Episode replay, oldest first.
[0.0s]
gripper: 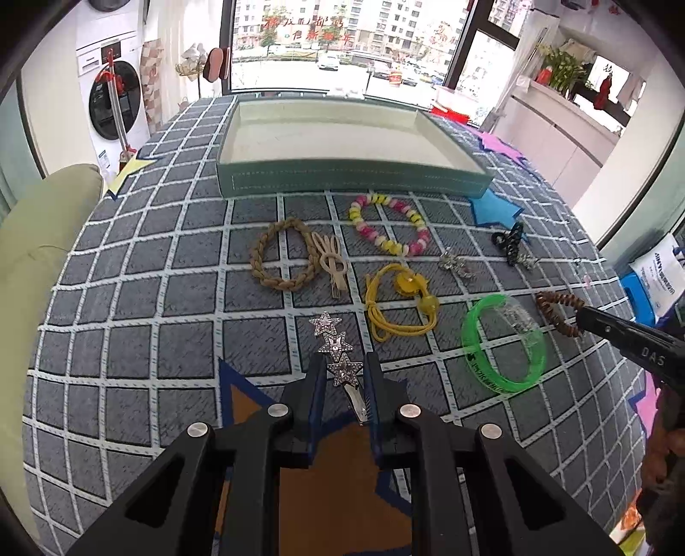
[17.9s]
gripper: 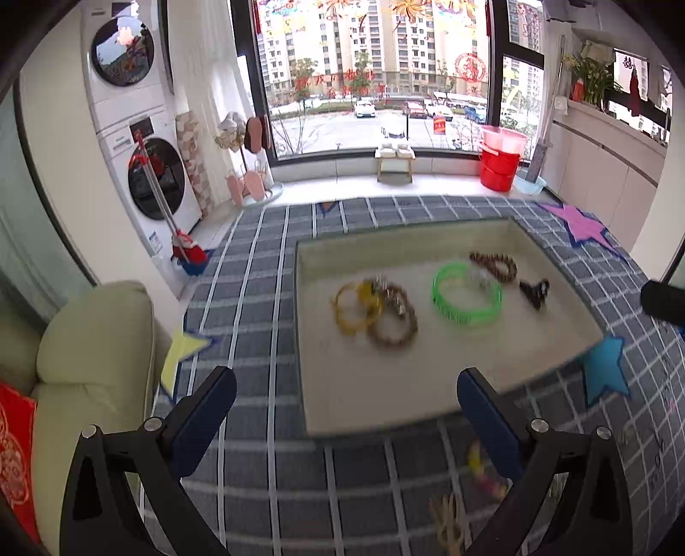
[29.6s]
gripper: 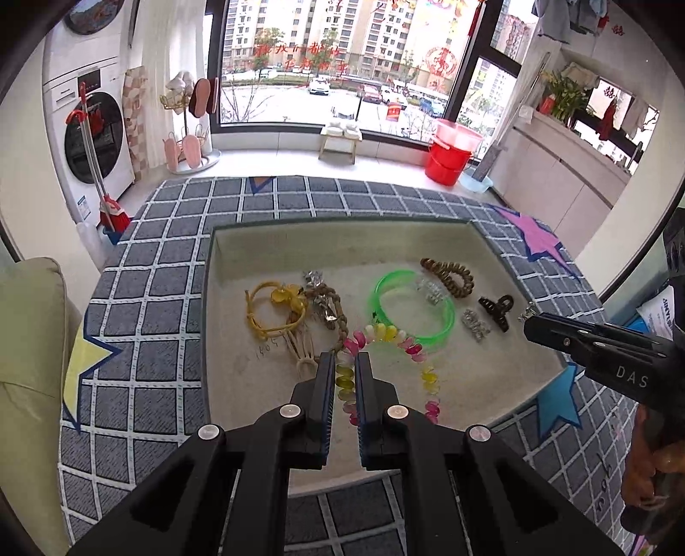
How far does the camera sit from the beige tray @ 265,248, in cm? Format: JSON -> {"estimate_cm": 22.9}
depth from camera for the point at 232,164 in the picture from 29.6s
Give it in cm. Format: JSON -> {"estimate_cm": 142.8}
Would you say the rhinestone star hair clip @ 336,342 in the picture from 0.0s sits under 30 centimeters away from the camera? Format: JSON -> {"estimate": true}
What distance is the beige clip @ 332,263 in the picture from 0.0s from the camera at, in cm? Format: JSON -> {"estimate_cm": 17.6}
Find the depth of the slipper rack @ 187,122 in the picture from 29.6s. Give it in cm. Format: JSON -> {"estimate_cm": 117.5}
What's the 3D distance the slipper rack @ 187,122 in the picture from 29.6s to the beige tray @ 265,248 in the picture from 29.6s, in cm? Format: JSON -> {"estimate_cm": 165.8}
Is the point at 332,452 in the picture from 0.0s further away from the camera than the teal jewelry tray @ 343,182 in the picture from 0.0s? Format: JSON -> {"estimate": false}
